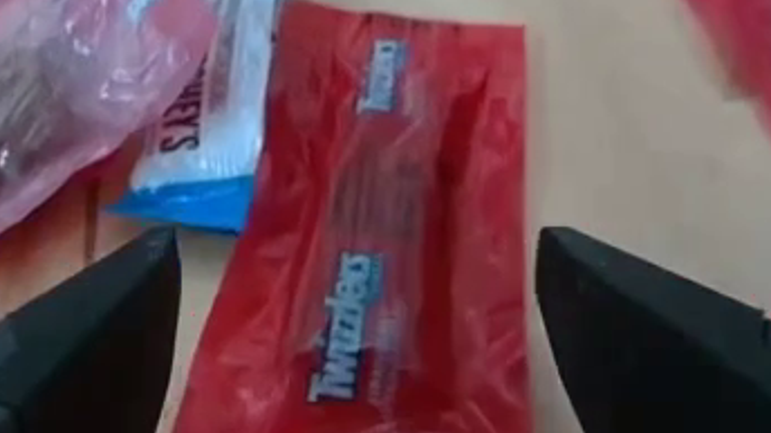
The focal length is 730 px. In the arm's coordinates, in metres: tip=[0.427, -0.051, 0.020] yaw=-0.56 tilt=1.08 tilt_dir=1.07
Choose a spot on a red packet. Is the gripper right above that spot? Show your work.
Red packet: at (361, 279)
Spot straight below the gripper: (367, 307)
Offset right in the picture ≈ 0.000 m
Offset up in the picture ≈ 0.006 m
Picture right, in the arm's axes = (cos(yaw), sin(yaw)) = (cos(-0.56), sin(-0.56)) = (0.847, -0.531)
Picture up, in the arm's axes = (-sin(yaw), cos(yaw)) = (0.531, 0.847)
Move = offset right * picture right + offset up * picture up = 0.000 * (0.847, -0.531) + 0.006 * (0.531, 0.847) = (0.003, 0.005) m
Goal = tip + move = (0.427, -0.051) + (0.003, 0.005) = (0.430, -0.046) m
Distance to move = sqrt(0.003^2 + 0.005^2) = 0.006 m
Lined up (within 0.02 m)? 0.006 < 0.02, so yes
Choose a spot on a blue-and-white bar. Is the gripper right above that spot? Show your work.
Blue-and-white bar: at (207, 70)
Spot straight below the gripper: (367, 307)
Offset right in the picture ≈ -0.028 m
Offset up in the picture ≈ 0.049 m
Picture right, in the arm's axes = (cos(yaw), sin(yaw)) = (cos(-0.56), sin(-0.56)) = (0.847, -0.531)
Picture up, in the arm's axes = (-sin(yaw), cos(yaw)) = (0.531, 0.847)
Move = offset right * picture right + offset up * picture up = -0.028 * (0.847, -0.531) + 0.049 * (0.531, 0.847) = (0.002, 0.056) m
Goal = tip + move = (0.427, -0.051) + (0.002, 0.056) = (0.429, 0.005) m
Distance to move = sqrt(0.002^2 + 0.056^2) = 0.056 m
Lined up (within 0.02 m)? 0.056 >= 0.02, so no
